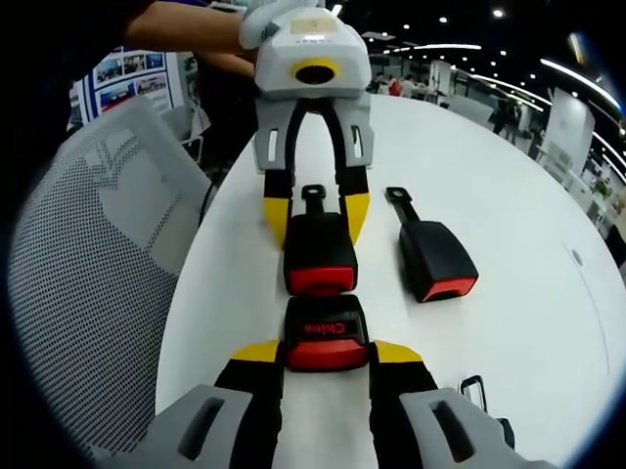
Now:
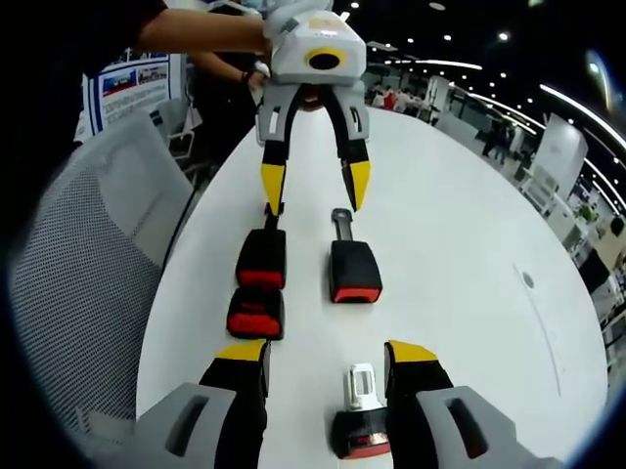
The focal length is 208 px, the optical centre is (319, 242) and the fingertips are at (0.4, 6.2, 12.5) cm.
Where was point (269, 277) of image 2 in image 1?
[333, 277]
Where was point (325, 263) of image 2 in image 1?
[397, 252]
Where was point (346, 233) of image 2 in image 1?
[407, 214]
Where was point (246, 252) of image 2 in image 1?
[292, 246]
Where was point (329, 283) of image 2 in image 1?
[408, 278]
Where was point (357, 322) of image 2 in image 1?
[453, 323]
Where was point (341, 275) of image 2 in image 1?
[432, 264]
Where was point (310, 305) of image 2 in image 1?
[391, 310]
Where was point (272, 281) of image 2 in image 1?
[338, 282]
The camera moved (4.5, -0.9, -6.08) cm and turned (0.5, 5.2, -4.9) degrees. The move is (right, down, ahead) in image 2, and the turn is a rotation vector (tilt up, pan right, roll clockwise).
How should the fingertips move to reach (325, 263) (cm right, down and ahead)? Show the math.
Match in image 1: (397, 252)
Lens distortion: small
Corrected for the turn = (397, 252) rotated by (-0.5, -5.2, 4.9) degrees = (375, 259)
Shift in x = 375 − 325 = 50 px
Pixels from centre = 375 − 319 = 56 px
Depth = (focal length × move right − pixels from centre × move ahead) ÷ shift = (208 × 4.5 − 56 × (-6.08)) ÷ 50 = (936 − (-340.48)) ÷ 50 = 1276.48 ÷ 50 = 25.5 cm
Right of the camera = (x − centre x) × depth ÷ focal length = (325 − 319) × 25.5 ÷ 208 = 0.7 cm
Down from the camera = (y − centre y) × depth ÷ focal length = (263 − 242) × 25.5 ÷ 208 = 2.6 cm
From the fingertips = (right, down, depth) − fingertips = (0.7, 2.6, 25.5) − (0.4, 6.2, 12.5) = (0.3, -3.6, 13.0) cm
Between the fingers? no
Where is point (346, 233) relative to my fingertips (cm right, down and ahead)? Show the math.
Match in image 1: (407, 214)
Lens distortion: too large to triangulate
Depth ≈ 27.7 cm
Right of the camera = (x − centre x) × depth ÷ focal length = (346 − 319) × 27.7 ÷ 208 = 3.6 cm
Down from the camera = (y − centre y) × depth ÷ focal length = (233 − 242) × 27.7 ÷ 208 = -1.2 cm
From the fingertips = (right, down, depth) − fingertips = (3.6, -1.2, 27.7) − (0.4, 6.2, 12.5) = (3.2, -7.4, 15.2) cm
Between the fingers? no
